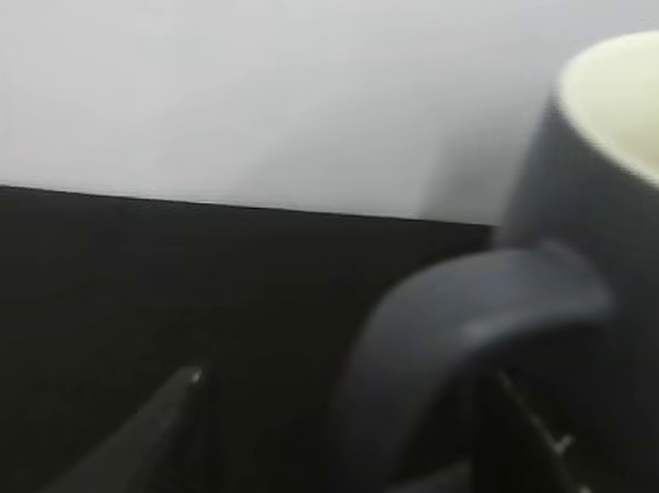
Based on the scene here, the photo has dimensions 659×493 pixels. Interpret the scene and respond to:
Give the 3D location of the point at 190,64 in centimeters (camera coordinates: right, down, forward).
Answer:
(-4.7, -6.1, 24.6)

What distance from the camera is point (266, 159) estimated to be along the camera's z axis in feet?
0.87

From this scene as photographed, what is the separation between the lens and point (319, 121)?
257 mm

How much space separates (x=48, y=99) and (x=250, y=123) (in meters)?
0.07

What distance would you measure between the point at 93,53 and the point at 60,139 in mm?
37

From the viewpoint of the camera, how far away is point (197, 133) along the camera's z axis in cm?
26.0

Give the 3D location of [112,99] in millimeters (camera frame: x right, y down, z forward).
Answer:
(-75, -51, 254)

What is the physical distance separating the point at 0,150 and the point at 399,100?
14.4 cm

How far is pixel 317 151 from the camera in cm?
26.4

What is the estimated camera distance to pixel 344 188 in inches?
10.72

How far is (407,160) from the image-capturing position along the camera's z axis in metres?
0.27

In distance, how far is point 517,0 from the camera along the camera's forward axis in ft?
0.76

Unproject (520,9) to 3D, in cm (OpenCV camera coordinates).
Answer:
(6.1, -7.6, 23.3)

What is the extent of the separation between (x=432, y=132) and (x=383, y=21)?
44 mm

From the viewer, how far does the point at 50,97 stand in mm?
254

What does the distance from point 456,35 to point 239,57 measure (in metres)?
0.07

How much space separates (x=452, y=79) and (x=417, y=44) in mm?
18

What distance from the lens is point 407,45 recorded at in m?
0.24
